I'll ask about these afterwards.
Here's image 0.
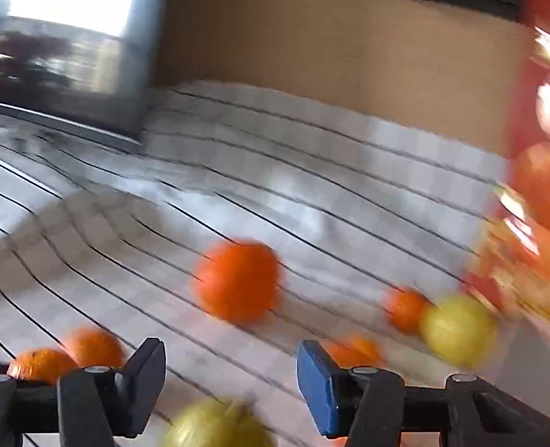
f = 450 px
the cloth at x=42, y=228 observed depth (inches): 17.1
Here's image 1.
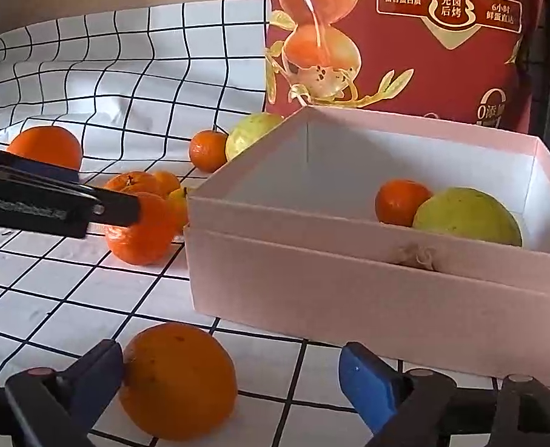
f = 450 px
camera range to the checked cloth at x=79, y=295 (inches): 9.9
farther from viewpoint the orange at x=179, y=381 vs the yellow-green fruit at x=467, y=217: yellow-green fruit
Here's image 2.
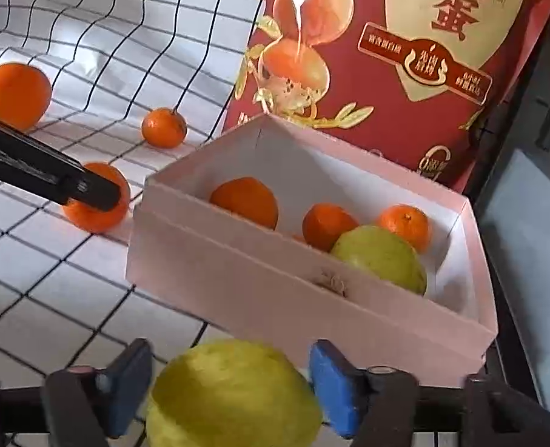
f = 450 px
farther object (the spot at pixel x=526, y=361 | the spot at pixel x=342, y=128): spot at pixel x=342, y=128
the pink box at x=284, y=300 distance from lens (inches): 8.9
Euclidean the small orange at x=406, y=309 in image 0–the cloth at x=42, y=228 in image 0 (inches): 14.8
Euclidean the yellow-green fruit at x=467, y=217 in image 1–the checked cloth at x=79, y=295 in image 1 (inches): 8.9
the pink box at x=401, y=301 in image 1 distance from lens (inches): 7.5
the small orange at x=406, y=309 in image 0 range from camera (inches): 15.9
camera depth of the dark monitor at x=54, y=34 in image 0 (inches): 20.4
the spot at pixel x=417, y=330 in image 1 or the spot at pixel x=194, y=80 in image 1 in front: spot at pixel x=417, y=330 in image 1
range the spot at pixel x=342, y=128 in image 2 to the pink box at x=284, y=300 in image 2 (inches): 8.4
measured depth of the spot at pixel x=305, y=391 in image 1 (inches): 7.4
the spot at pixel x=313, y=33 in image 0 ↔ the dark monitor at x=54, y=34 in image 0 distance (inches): 13.4
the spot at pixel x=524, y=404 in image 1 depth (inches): 3.0
